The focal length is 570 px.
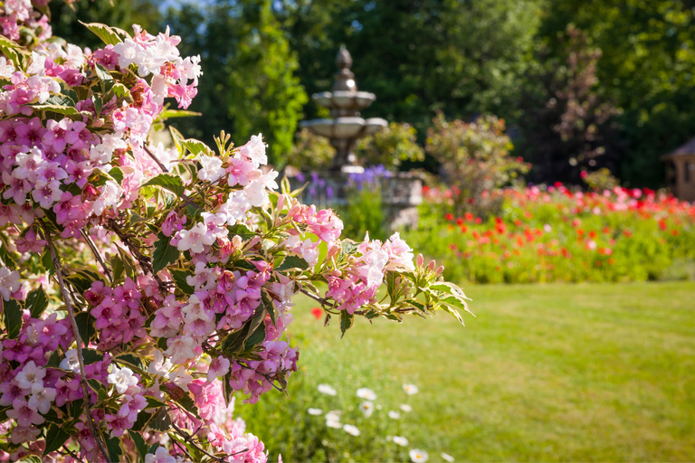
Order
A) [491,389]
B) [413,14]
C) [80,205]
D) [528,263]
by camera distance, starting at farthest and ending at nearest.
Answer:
[413,14], [528,263], [491,389], [80,205]

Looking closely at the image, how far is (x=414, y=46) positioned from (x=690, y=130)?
402 inches

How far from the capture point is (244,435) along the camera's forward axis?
141cm

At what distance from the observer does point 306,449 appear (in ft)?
9.77

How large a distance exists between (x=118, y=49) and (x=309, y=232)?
1.65ft

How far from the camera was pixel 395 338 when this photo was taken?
17.8ft

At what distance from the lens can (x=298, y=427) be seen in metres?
2.98

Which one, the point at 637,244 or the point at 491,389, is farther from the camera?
the point at 637,244

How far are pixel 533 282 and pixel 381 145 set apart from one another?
5026mm

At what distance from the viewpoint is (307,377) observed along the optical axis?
3.31 meters

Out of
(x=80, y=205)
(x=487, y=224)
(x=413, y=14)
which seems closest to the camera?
(x=80, y=205)

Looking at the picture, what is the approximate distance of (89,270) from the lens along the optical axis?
125 centimetres

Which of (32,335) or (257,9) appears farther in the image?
(257,9)

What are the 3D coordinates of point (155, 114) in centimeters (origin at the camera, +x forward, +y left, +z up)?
(120, 40, 24)

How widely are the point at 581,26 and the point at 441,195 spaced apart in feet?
52.3

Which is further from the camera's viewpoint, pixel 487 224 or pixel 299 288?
pixel 487 224

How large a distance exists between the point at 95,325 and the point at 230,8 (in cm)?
2316

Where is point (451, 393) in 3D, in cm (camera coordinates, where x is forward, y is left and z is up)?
(426, -77, -121)

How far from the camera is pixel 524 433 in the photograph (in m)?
3.68

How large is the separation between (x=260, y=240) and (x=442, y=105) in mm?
21329

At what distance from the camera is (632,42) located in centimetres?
2170

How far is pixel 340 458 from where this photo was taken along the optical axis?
2.98m

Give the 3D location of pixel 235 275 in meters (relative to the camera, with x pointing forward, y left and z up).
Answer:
(1.05, 0.20, -0.08)
